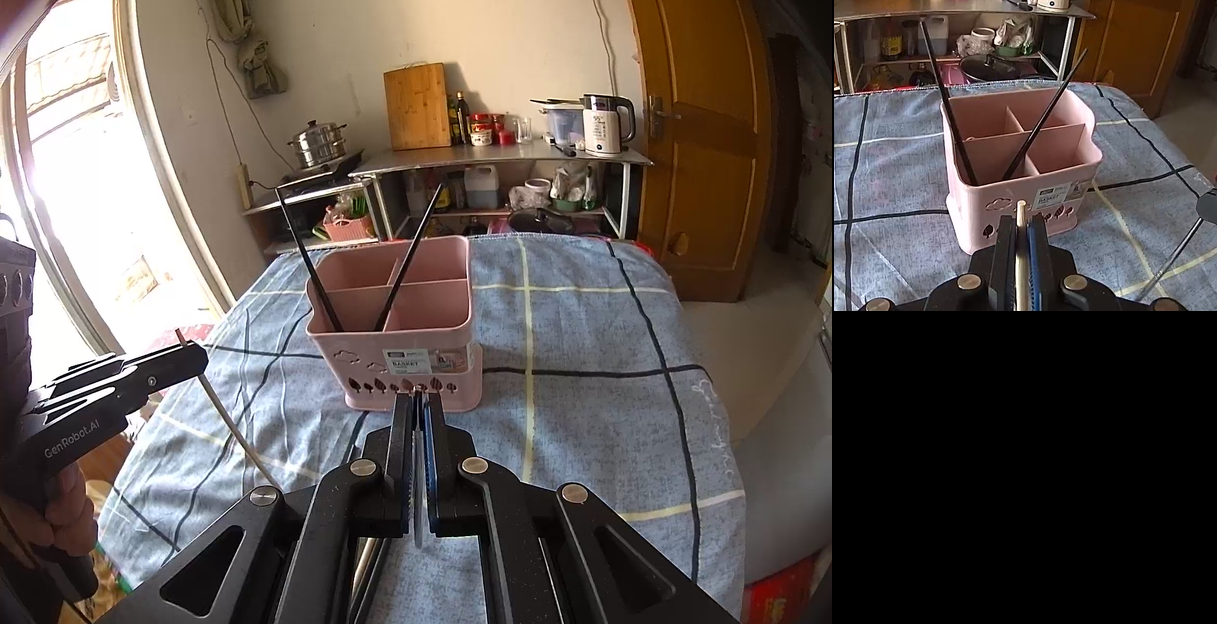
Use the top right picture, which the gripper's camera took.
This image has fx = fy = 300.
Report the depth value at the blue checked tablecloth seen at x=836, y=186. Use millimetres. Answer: 339 mm
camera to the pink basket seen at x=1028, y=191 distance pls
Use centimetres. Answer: 27.5 cm
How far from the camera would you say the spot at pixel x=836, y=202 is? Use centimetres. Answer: 32.1 cm
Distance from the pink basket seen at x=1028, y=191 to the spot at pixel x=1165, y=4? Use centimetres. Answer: 168.2 cm
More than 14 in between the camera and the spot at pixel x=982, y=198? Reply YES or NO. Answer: NO
